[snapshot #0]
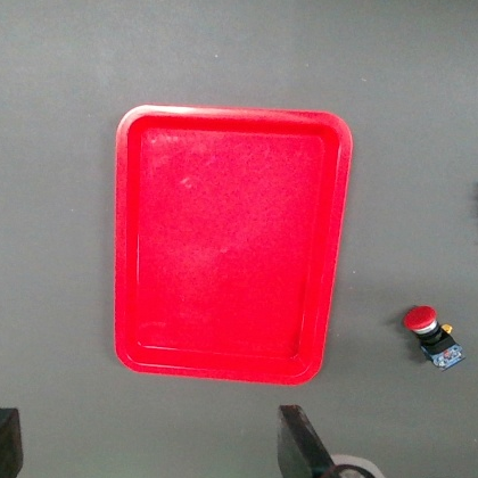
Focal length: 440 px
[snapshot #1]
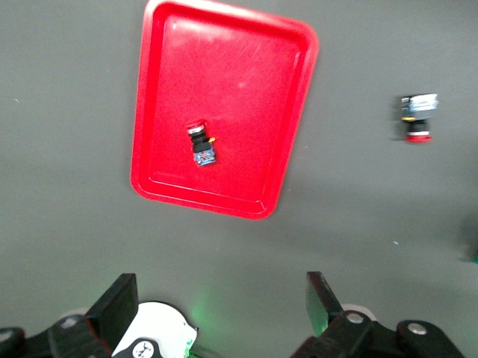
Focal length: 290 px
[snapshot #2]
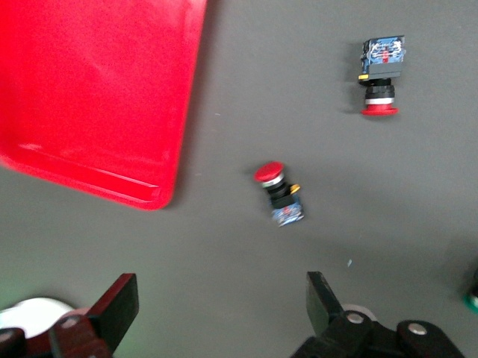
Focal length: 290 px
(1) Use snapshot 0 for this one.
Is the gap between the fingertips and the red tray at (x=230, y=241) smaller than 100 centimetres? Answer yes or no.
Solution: yes
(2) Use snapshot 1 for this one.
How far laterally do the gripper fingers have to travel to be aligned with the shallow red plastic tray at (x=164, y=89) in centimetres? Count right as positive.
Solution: -12.2
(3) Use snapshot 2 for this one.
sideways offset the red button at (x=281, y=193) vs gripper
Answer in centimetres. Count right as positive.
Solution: 5.9
